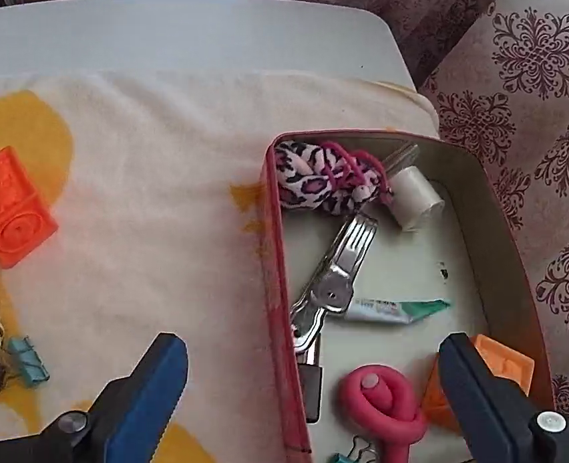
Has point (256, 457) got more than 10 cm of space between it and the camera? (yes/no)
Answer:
Yes.
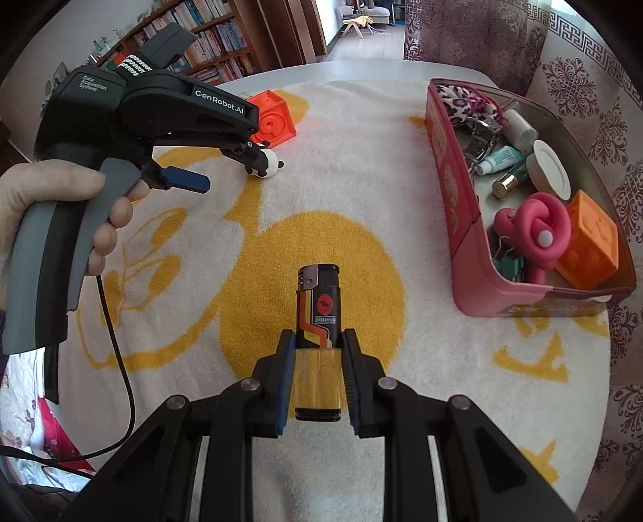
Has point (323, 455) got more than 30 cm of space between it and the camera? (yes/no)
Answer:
No.
